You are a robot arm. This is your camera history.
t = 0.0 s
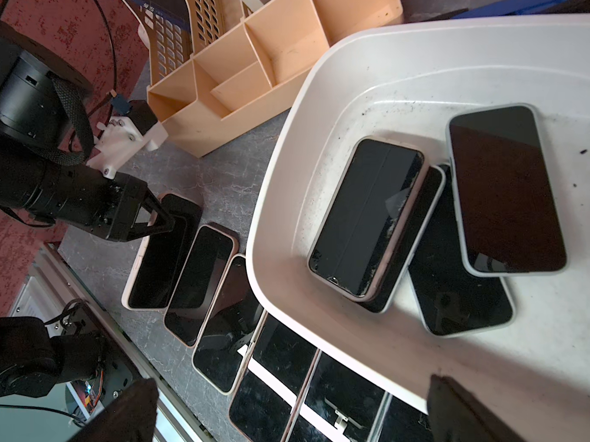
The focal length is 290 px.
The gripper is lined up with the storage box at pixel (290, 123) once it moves 0.001 m left and 0.046 m up.
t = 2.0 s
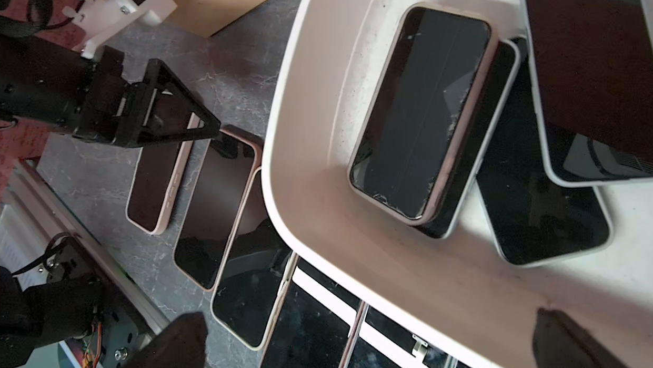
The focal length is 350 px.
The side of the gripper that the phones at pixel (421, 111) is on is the right.
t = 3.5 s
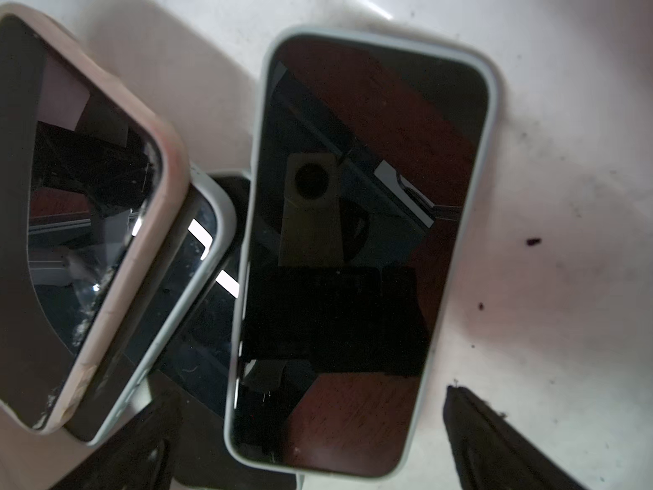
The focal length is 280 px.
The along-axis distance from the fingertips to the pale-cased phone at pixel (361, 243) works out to 0.028 m.
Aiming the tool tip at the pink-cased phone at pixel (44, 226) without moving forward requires 0.100 m left and 0.048 m up.
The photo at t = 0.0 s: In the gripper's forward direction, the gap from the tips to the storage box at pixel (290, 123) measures 0.260 m.
